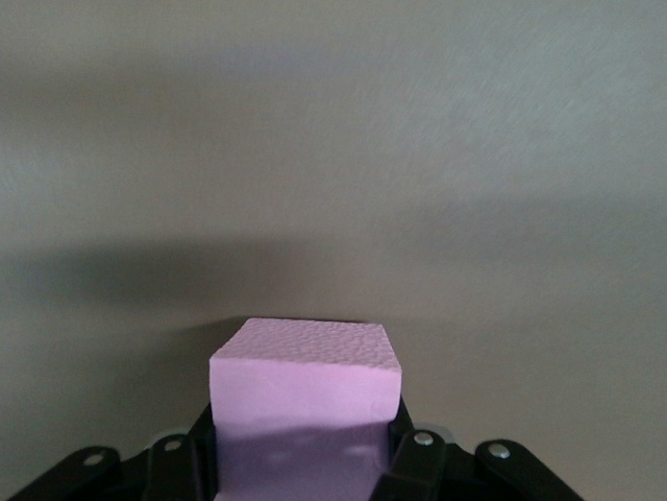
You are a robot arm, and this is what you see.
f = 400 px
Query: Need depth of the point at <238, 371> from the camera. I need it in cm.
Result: 12 cm
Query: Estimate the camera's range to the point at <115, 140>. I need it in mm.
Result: 180 mm
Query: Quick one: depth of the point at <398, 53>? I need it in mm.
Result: 174 mm
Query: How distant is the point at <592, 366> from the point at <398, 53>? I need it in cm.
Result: 18 cm
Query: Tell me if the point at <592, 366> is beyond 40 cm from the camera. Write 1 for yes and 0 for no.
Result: 0
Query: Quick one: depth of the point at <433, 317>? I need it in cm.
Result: 20 cm
